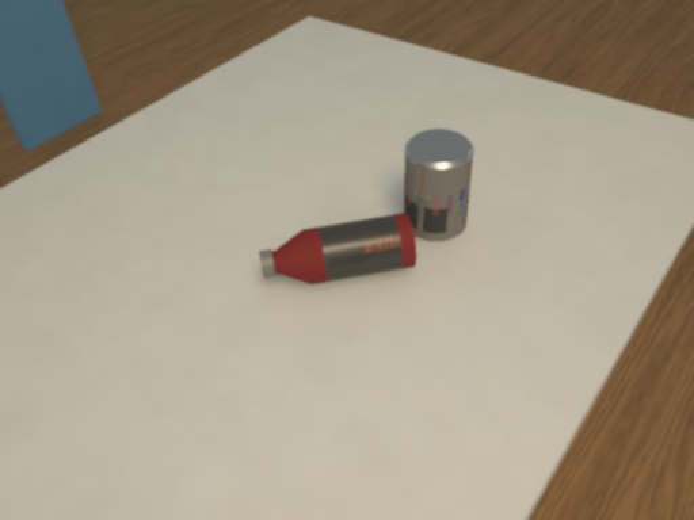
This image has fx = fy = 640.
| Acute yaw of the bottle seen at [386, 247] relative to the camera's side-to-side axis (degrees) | 11 deg |
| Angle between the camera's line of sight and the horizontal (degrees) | 43 deg |
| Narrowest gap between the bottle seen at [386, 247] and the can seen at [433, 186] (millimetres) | 15 millimetres |
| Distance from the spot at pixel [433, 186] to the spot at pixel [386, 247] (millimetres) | 83 millimetres |
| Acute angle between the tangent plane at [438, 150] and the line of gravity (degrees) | 90 deg |
